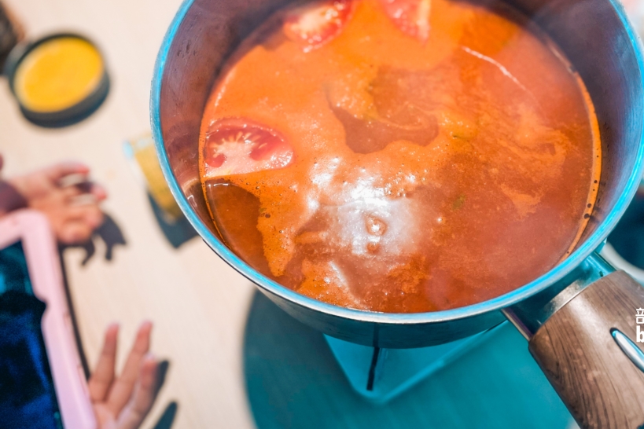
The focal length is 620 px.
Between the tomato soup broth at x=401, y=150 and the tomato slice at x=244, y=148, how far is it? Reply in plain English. Roughly 7.1 cm in a straight line.
